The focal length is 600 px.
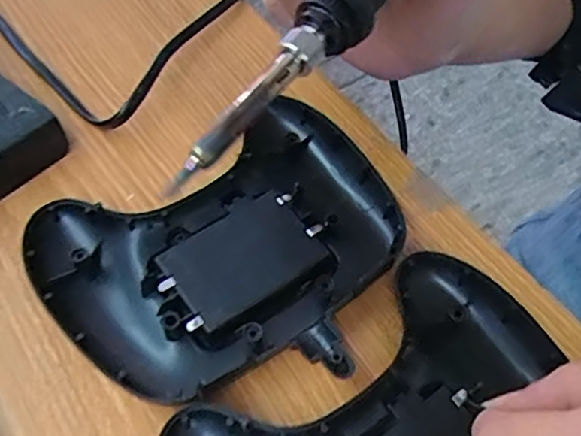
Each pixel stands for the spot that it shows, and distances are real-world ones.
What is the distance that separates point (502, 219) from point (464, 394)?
106.0 centimetres

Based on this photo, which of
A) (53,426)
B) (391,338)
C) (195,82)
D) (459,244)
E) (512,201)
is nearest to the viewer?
(53,426)

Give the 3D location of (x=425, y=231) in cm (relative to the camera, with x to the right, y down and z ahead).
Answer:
(5.3, 0.5, 23.5)

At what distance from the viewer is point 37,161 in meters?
0.236

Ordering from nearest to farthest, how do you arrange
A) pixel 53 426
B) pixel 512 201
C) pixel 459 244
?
pixel 53 426 < pixel 459 244 < pixel 512 201

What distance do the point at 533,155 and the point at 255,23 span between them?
1.103 m

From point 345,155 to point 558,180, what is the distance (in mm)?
1128

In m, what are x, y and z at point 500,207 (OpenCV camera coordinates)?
(0.419, -0.020, 1.193)

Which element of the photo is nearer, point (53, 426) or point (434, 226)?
point (53, 426)

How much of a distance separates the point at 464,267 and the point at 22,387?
5.90 inches

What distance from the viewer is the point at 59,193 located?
235 millimetres

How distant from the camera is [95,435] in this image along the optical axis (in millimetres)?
184

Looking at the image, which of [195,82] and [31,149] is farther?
[195,82]

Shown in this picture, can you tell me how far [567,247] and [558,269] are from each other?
0.044ft

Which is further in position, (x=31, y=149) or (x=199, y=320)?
(x=31, y=149)

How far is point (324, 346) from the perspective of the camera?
0.190 m

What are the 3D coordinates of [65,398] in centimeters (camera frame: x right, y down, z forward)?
(-7.1, 5.7, 19.0)

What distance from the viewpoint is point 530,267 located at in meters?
0.338

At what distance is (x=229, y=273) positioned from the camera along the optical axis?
0.204 metres

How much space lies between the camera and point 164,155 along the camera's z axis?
247 millimetres

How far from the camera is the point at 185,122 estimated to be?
25.8cm

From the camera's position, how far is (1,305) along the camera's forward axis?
207mm
